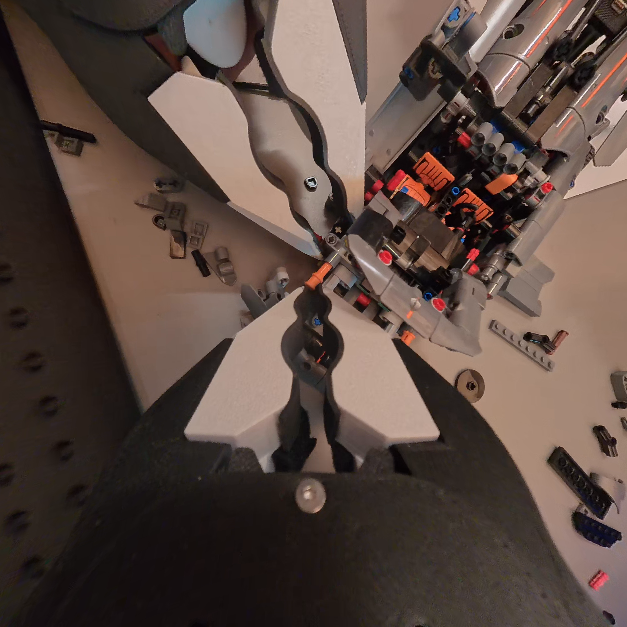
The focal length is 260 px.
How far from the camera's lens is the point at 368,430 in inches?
2.57

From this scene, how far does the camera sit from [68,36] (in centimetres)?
7.4

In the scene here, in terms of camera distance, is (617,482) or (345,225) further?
(617,482)

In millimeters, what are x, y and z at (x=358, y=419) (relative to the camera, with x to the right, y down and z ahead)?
(11, 27, 67)

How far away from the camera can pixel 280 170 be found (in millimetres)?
176

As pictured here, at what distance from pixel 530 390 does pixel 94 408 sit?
286mm

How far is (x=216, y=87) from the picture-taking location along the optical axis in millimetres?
89

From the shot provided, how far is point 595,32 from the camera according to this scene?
0.423ft

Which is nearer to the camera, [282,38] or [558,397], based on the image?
[282,38]

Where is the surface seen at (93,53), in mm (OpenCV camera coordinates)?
(-64, -76, 77)

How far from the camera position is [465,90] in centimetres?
13.8

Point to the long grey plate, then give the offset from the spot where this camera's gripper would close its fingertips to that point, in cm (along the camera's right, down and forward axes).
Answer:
[522, 346], offset (15.9, 4.0, 4.9)

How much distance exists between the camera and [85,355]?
0.427 feet

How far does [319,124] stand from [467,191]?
103 millimetres

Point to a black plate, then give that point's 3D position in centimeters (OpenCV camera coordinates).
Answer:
(576, 478), at (20.3, 12.7, 20.2)

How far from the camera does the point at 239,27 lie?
0.322 ft

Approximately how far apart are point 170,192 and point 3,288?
0.300 ft

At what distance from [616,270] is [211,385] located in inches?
13.62

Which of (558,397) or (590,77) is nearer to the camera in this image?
(590,77)

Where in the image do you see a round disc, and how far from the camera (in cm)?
(470,385), 19.2 cm
